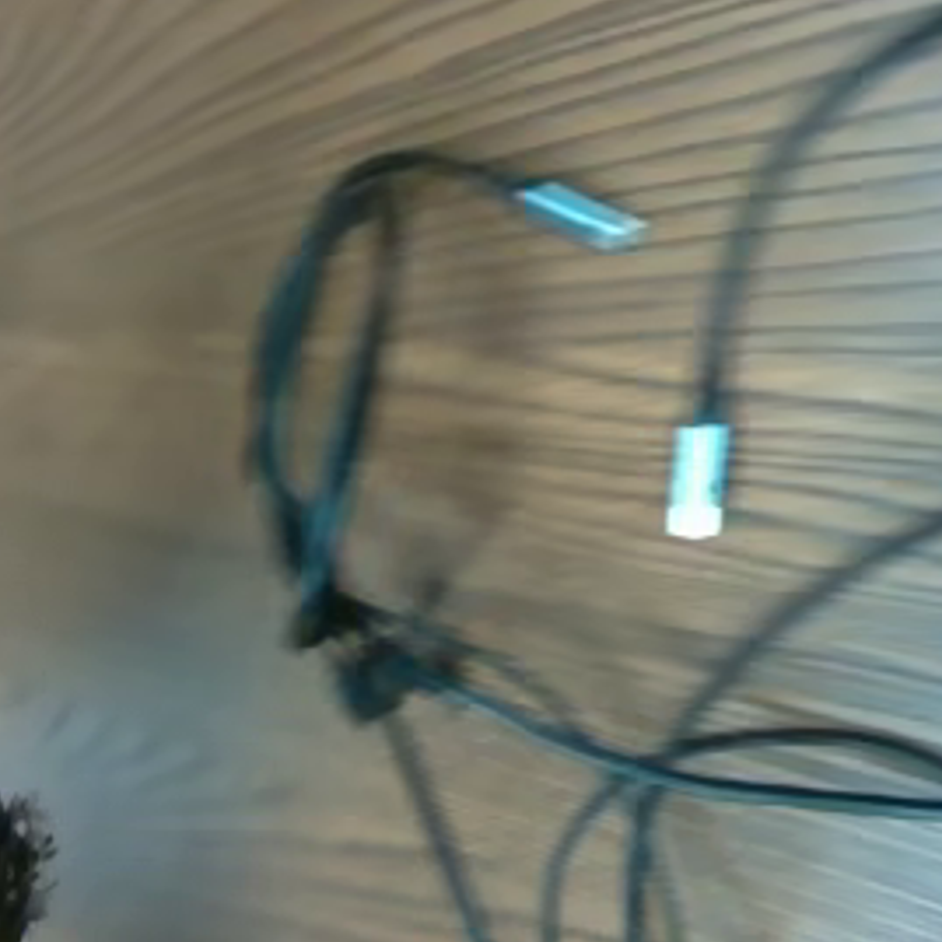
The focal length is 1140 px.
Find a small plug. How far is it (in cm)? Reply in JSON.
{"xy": [702, 439], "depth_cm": 28.3}
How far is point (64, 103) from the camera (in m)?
0.420
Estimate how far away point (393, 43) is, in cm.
32.3
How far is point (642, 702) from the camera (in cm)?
31.2
